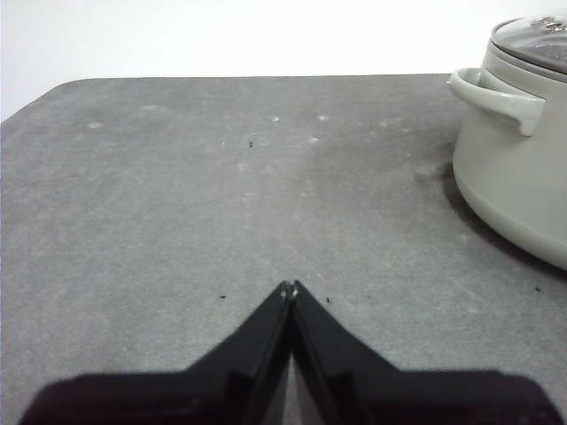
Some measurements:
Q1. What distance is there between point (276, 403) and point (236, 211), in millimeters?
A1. 269 millimeters

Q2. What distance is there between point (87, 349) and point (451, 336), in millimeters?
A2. 220 millimeters

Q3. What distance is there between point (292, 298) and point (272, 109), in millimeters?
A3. 488 millimeters

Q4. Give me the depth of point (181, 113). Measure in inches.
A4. 22.1 inches

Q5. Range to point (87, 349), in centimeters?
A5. 24.2 centimeters

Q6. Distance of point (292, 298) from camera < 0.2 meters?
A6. yes

